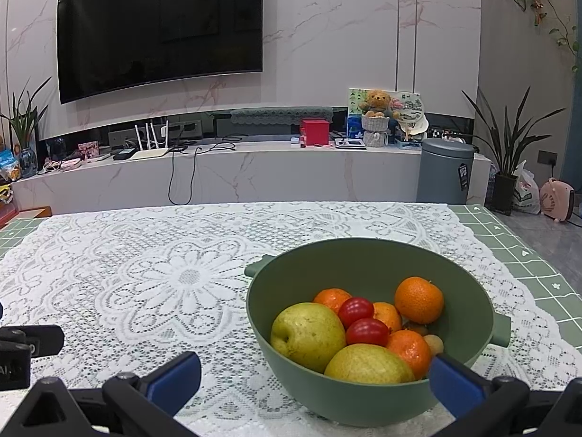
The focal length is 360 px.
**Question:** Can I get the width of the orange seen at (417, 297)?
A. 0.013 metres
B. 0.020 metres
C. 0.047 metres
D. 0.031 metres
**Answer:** C

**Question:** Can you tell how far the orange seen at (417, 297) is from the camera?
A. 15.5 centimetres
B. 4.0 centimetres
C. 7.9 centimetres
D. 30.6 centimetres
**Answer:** D

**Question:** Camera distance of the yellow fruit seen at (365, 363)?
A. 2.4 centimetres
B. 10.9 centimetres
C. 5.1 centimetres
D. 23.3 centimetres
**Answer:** D

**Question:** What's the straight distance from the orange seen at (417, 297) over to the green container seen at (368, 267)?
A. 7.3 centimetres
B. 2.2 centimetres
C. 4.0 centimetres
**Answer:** A

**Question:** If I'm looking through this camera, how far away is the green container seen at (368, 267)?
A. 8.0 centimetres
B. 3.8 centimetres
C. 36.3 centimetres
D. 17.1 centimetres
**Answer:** C

